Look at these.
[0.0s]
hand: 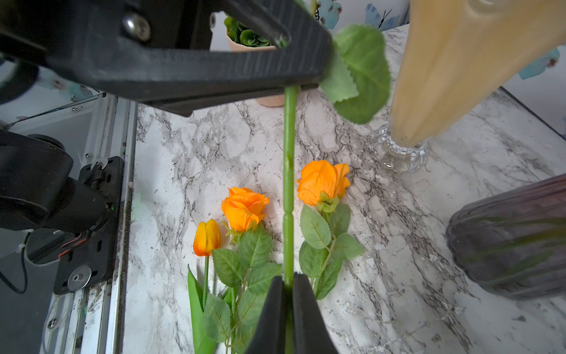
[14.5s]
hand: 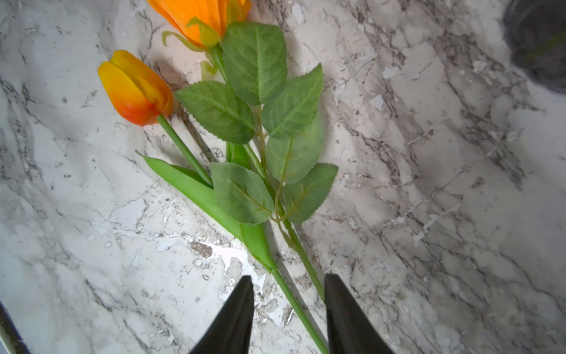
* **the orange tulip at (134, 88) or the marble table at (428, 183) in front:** orange tulip
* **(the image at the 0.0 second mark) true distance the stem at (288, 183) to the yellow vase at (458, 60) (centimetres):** 18.7
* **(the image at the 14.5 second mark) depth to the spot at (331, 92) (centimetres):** 14.9
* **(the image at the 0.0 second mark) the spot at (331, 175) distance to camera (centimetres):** 25.7
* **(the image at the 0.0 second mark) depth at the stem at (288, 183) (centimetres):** 8.2
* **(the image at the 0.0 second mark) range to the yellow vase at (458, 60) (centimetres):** 16.2
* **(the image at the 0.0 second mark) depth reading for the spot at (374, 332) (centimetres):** 22.6
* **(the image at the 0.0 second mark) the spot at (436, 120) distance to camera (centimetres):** 21.3
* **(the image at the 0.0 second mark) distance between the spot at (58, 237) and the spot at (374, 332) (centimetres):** 43.6
